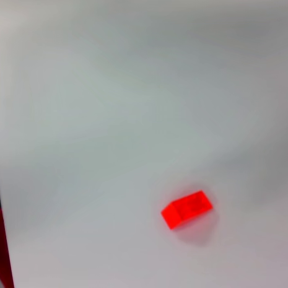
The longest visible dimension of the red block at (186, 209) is 1.4 inches.
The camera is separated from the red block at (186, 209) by 10.7 inches.
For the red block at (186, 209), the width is 0.6 inches.
